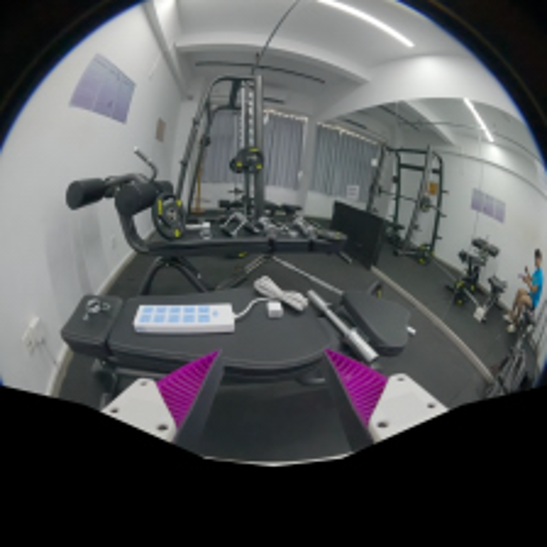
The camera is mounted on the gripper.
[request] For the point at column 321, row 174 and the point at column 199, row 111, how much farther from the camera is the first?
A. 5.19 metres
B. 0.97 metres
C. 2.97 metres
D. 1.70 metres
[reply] C
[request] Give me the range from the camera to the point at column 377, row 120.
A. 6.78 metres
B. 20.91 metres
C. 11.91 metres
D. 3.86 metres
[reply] D
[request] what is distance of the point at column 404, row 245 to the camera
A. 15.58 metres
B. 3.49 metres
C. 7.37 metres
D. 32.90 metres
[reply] B
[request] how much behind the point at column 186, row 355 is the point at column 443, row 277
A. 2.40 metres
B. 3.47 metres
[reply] A
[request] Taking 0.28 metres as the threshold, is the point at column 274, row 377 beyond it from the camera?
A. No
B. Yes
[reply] B
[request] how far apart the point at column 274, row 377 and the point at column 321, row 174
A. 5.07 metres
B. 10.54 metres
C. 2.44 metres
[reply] A
